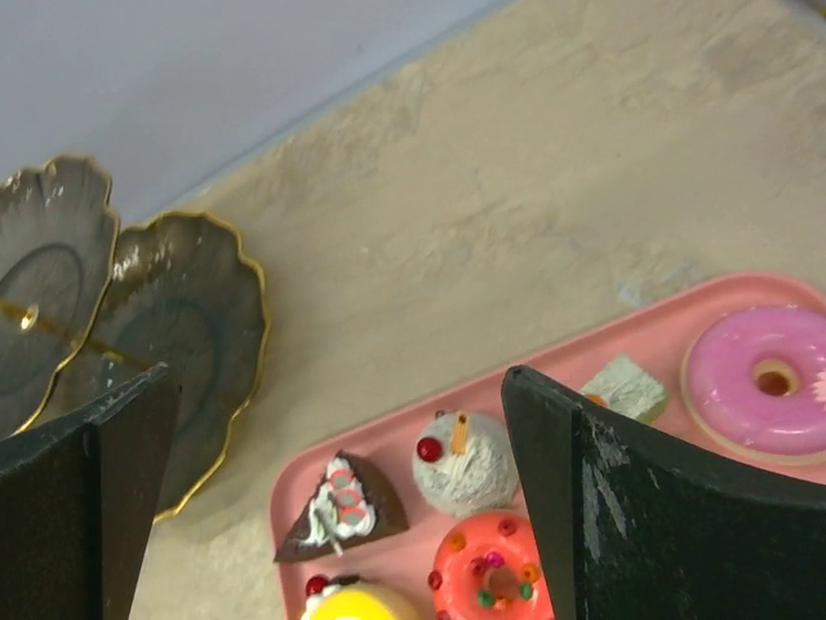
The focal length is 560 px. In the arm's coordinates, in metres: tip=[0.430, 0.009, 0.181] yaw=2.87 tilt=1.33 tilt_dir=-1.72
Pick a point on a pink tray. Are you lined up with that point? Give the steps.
Pink tray: pixel (656, 332)
Spot straight below the gripper: (481, 458)
Offset right in the image ≈ 0.089 m
Offset up in the image ≈ 0.061 m
Image right, in the arm's axes = (cos(yaw), sin(yaw)) = (cos(2.87), sin(2.87)) = (-0.963, 0.268)
Image up, in the arm's axes = (-sin(yaw), cos(yaw)) = (-0.268, -0.963)
Move = offset right * image right + offset up * image up = 0.089 * (-0.963, 0.268) + 0.061 * (-0.268, -0.963) = (-0.102, -0.035) m
New position = tip + move = (0.430, 0.009) + (-0.102, -0.035) = (0.328, -0.026) m
Length of the move = sqrt((-0.102)^2 + (-0.035)^2) = 0.108 m
Lined up (within 0.02 m)? 0.108 >= 0.02, so no
